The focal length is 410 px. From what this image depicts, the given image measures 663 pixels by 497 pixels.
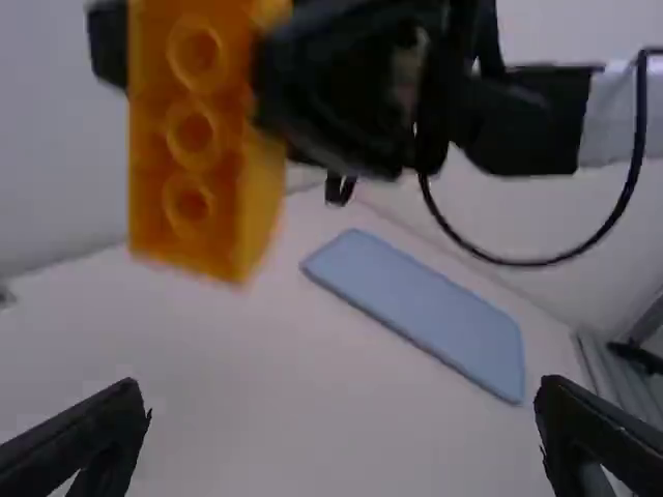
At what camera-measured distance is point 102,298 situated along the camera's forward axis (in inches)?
16.22

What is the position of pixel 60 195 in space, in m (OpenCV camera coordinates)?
(-0.287, -0.059, 0.411)

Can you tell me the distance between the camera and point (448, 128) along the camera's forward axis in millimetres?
152

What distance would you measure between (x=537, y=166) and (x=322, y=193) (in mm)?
801

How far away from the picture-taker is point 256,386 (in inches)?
15.73

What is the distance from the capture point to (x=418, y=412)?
18.40 inches

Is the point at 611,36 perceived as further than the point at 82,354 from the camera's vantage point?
Yes

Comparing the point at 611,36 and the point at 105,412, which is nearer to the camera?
the point at 105,412

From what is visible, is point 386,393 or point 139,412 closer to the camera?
point 139,412

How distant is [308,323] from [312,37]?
18.65 inches

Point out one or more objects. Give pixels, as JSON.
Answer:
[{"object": "yellow block", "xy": [198, 145]}]

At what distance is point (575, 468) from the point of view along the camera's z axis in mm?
81

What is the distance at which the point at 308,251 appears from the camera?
69.8 centimetres

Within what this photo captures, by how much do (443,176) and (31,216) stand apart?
0.763m

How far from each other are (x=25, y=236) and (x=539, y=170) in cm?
46.1

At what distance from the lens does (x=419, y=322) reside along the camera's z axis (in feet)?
2.074

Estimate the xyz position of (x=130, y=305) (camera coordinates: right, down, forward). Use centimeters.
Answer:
(-21.9, 5.6, 41.9)

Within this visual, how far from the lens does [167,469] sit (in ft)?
0.975
